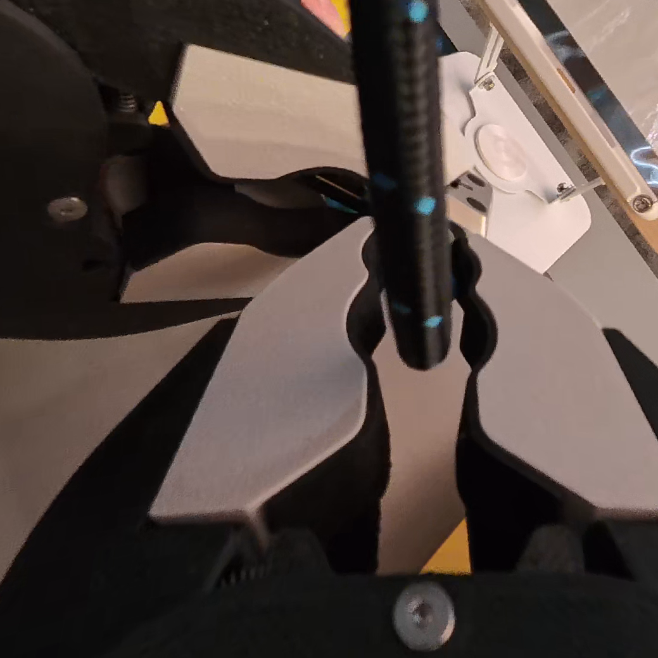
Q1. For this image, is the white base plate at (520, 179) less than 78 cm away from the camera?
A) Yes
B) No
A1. A

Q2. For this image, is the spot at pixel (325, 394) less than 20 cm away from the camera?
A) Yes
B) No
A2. A

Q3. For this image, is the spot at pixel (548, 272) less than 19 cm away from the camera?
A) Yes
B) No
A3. B

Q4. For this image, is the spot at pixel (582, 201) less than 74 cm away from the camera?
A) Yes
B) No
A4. A

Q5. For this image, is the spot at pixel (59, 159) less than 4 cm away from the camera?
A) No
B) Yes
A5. A

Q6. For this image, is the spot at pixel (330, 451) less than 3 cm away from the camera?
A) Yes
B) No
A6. B

